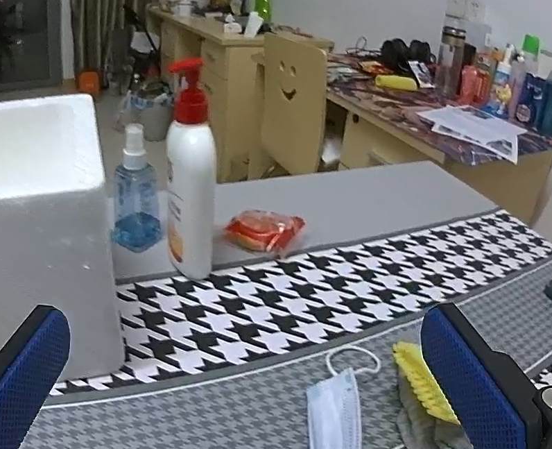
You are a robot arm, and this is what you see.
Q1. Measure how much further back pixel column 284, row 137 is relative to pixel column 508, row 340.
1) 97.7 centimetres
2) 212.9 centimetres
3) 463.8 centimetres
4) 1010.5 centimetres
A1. 1

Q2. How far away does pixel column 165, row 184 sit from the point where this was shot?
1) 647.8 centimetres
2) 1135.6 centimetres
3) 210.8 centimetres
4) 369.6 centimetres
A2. 3

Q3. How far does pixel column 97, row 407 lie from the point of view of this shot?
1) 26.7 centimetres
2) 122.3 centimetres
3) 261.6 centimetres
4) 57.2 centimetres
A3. 1

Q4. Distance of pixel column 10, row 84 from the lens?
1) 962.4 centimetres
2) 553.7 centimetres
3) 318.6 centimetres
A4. 3

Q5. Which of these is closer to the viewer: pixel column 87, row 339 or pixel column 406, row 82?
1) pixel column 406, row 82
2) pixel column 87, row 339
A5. 2

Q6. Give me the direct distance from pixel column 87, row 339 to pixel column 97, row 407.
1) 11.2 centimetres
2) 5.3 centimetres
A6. 2

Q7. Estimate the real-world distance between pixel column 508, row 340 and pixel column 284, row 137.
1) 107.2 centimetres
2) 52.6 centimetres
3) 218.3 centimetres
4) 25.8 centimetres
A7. 1

